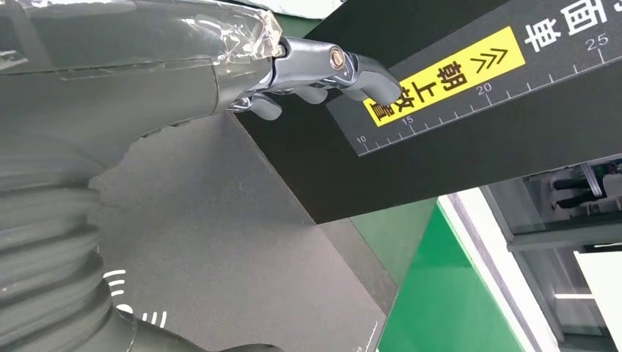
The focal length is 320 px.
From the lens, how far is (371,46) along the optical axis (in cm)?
17.3

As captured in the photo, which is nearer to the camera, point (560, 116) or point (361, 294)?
point (560, 116)

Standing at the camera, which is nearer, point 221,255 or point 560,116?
point 560,116

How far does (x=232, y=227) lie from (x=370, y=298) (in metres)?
0.163

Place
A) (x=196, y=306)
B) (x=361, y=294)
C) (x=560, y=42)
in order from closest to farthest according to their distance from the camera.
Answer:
(x=560, y=42) → (x=196, y=306) → (x=361, y=294)

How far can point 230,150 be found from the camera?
0.244m

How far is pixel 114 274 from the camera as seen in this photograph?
170mm

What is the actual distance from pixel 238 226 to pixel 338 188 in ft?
0.265

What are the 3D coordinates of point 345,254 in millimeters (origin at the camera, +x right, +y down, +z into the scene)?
(31, 72, 301)

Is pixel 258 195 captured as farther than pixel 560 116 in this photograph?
Yes

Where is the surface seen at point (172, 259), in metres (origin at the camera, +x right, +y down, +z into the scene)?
(-0.087, 0.050, 0.194)

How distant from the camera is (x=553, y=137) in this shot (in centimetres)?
15.3

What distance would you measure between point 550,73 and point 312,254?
0.205 m

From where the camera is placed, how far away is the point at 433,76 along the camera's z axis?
166mm

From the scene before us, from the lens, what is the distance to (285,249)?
0.837 feet

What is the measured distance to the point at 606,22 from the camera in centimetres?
12.3

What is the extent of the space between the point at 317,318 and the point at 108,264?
0.161 m

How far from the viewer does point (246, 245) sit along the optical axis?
0.760ft

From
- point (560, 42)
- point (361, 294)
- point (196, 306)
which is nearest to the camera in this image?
point (560, 42)

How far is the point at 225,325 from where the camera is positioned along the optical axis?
206 mm

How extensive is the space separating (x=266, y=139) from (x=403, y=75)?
0.398 feet

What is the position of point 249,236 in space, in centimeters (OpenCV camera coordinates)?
(-4.8, 4.3, 23.5)
